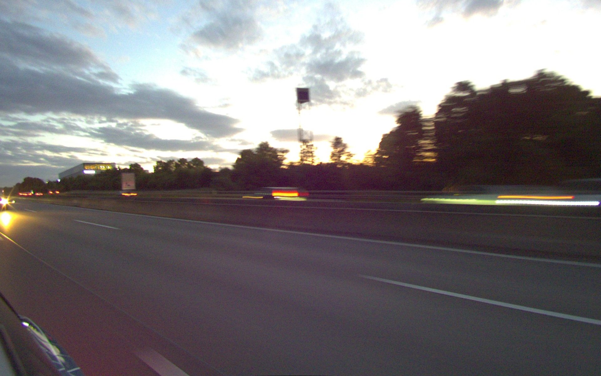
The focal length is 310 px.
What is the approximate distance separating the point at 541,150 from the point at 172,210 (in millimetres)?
29620

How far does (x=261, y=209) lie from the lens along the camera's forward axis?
13247mm

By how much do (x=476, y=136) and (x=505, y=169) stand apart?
4.03 metres

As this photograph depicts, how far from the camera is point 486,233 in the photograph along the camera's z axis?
7.75 metres

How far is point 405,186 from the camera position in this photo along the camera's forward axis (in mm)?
36232

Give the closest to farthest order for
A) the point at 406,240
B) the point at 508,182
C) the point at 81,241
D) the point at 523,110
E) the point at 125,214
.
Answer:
the point at 406,240
the point at 81,241
the point at 125,214
the point at 523,110
the point at 508,182

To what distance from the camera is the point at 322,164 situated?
6034 cm

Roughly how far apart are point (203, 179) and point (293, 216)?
2472 inches

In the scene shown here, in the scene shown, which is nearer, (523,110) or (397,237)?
(397,237)

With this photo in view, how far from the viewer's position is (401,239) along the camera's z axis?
356 inches

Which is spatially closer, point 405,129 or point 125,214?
point 125,214

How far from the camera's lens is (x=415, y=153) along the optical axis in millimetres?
35308

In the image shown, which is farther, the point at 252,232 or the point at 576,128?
the point at 576,128

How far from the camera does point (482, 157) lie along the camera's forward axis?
96.3 ft

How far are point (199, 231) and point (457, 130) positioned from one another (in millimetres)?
28444

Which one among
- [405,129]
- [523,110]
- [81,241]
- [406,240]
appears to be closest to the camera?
[406,240]

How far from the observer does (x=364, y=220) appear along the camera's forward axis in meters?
9.97

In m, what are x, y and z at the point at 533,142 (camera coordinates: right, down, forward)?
(20.82, -3.81, 27.36)

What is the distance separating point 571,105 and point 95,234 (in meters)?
39.1

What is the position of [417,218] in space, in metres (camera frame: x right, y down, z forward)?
(3.44, 0.88, 8.85)

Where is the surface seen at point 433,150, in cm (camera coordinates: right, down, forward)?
(1504, -389, 3409)

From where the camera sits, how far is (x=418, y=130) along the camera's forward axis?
1290 inches

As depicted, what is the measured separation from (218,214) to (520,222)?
1208 centimetres
